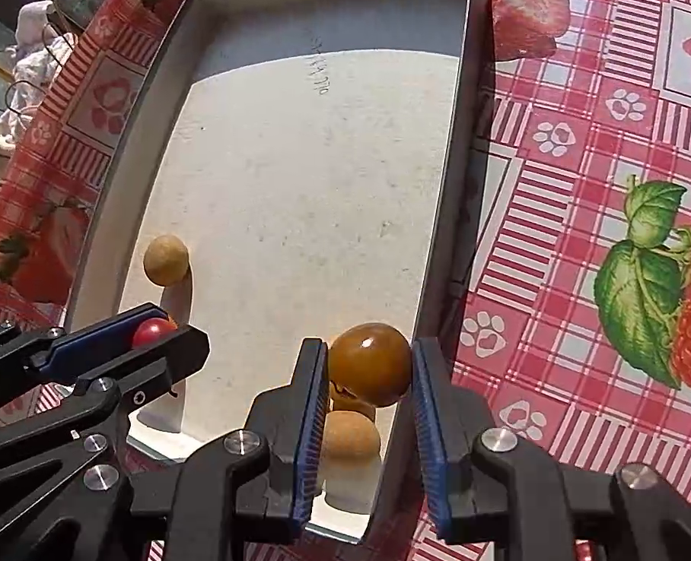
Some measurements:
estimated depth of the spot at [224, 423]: 22.4 cm.
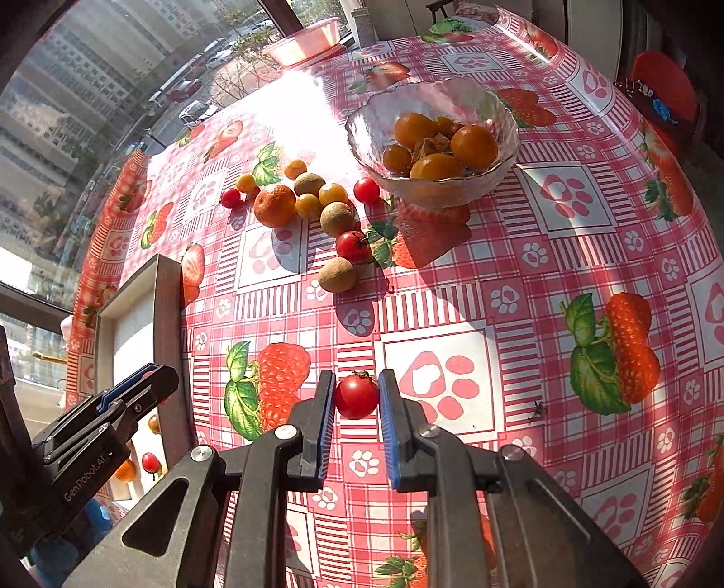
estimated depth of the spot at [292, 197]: 21.5 cm.
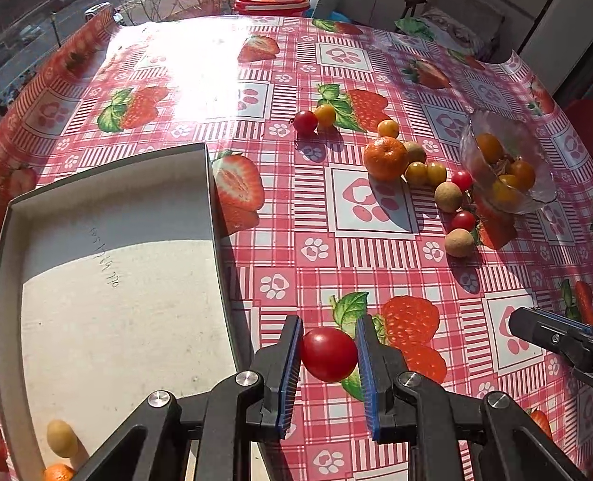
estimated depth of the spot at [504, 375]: 17.4 cm.
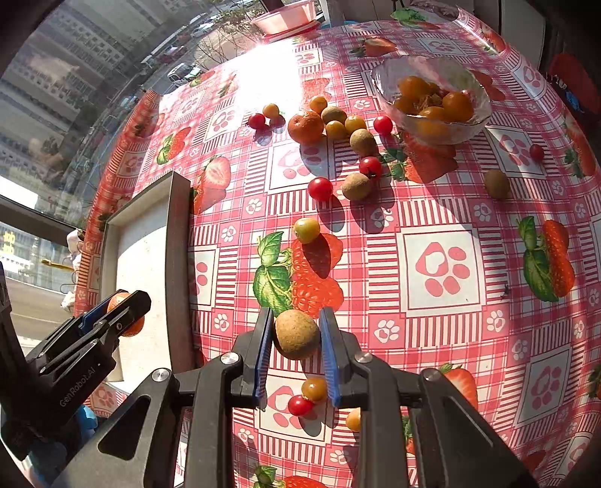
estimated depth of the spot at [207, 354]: 21.7 cm.
